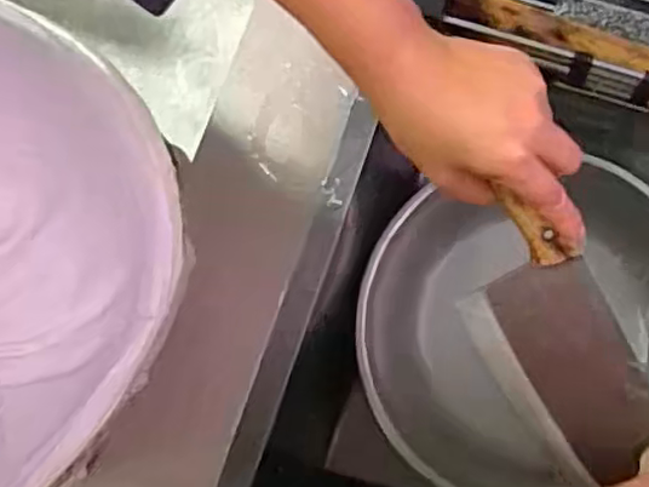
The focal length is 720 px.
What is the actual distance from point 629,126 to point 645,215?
0.600ft

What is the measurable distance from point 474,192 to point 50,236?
21.5cm

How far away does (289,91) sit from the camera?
594 millimetres

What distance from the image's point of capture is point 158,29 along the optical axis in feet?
4.763

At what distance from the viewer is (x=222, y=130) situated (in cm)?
60.3

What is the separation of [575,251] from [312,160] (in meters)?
0.239

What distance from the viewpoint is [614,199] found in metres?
0.633

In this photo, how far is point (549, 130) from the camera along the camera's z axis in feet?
1.209

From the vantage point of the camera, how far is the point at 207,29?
1.456 metres

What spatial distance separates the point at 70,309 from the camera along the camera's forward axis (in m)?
0.371

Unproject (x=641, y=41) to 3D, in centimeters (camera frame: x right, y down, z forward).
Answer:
(27.8, -17.8, 58.6)

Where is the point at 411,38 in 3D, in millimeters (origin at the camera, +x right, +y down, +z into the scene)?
(47, -106, 367)

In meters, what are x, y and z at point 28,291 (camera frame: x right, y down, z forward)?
(-0.123, 0.020, 0.353)

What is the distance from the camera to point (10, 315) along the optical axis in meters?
0.350

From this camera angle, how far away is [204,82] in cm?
149.1
